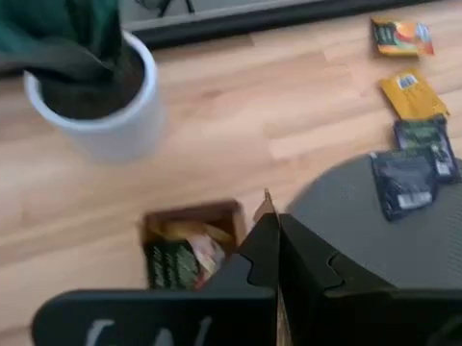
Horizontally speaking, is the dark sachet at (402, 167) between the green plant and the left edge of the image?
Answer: No
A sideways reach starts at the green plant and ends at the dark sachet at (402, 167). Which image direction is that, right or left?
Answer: Right
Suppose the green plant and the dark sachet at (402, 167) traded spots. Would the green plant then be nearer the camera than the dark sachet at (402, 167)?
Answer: No
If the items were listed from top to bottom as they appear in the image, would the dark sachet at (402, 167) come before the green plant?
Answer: No
